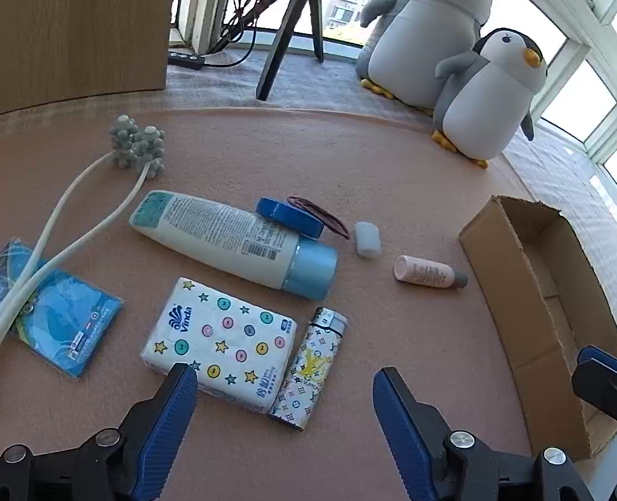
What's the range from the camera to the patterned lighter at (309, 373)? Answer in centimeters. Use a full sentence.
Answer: Relative to the camera, the patterned lighter at (309, 373) sits at a depth of 19.6 centimeters.
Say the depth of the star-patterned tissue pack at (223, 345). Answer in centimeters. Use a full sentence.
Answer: The range from the camera to the star-patterned tissue pack at (223, 345) is 17.1 centimeters.
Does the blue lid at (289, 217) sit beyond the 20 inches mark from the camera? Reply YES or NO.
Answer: NO
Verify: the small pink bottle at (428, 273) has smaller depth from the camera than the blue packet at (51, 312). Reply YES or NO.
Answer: NO
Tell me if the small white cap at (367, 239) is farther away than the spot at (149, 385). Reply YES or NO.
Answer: YES
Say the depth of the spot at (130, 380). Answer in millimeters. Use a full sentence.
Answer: The z-distance from the camera to the spot at (130, 380) is 167 millimeters.
